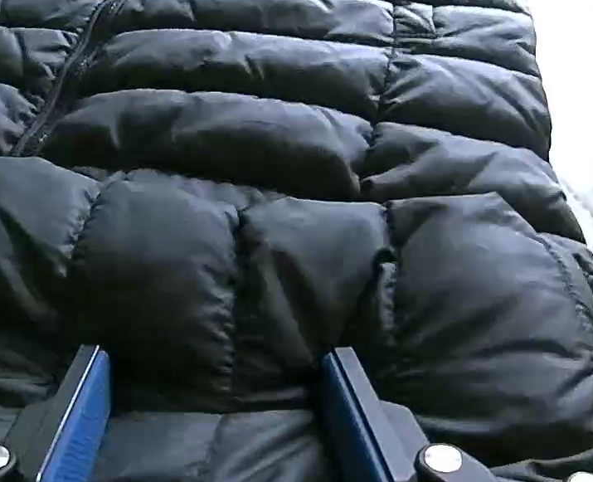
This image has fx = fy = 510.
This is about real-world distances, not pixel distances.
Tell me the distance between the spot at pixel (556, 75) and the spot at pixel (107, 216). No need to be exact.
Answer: 10 inches
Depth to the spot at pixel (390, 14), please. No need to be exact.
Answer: 8 inches
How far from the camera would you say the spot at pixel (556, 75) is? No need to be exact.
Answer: 10 inches
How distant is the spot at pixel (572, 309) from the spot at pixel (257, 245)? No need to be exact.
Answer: 3 inches
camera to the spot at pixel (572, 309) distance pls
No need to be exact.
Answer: 5 inches
